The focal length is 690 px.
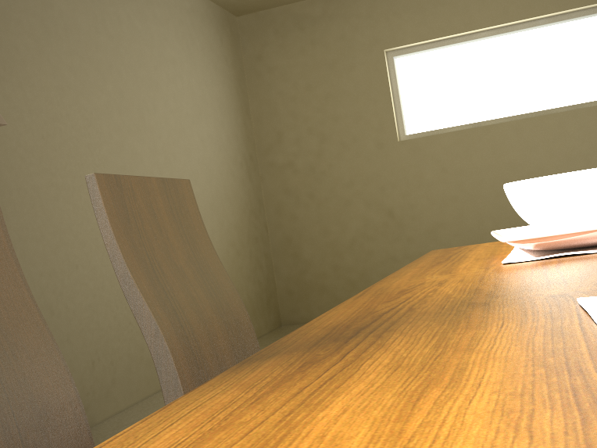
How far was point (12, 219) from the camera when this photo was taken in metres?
3.44

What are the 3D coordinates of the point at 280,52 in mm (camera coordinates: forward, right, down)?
(6526, -174, -1623)

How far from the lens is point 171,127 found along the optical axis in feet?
16.7

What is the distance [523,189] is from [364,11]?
18.4ft

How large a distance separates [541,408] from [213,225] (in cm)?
530

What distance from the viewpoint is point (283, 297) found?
6610 mm

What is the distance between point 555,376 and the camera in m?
0.34

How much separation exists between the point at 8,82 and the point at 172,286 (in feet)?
9.12

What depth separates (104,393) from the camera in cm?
394

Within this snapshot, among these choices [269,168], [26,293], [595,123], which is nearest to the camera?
[26,293]

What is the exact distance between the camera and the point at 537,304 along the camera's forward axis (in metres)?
0.57

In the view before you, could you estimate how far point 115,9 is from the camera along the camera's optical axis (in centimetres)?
459

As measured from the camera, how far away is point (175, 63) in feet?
17.4

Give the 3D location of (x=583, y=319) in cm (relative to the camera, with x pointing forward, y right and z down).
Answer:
(47, 20, 7)

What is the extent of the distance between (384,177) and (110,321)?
303cm

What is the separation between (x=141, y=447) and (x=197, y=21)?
5.79m

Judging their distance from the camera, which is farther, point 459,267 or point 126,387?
point 126,387

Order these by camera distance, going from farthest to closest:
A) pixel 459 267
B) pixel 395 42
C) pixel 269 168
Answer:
pixel 269 168, pixel 395 42, pixel 459 267

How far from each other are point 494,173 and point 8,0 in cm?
402

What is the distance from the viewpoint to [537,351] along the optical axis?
15.7 inches

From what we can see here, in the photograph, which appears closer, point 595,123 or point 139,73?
point 139,73

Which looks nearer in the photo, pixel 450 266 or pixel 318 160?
pixel 450 266

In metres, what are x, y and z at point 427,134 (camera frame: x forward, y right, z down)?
(6.21, 1.17, -0.81)
